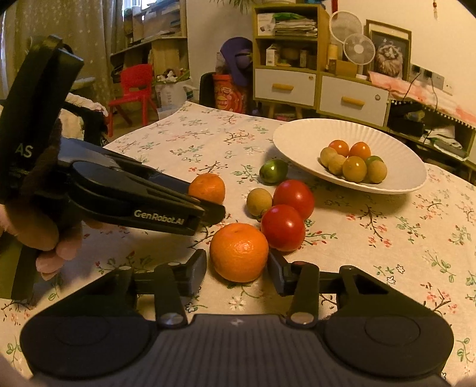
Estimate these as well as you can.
### Grasp planning: width of the green fruit near (273, 172)?
1.3 inches.

### What's the depth of the white plate near (301, 140) in this frame?
11.6 inches.

### Tell me the distance from the viewpoint to the green fruit near (273, 172).
9.5 inches.

### how far away is the green lime near (371, 159) from the camera in this shot
9.3 inches.

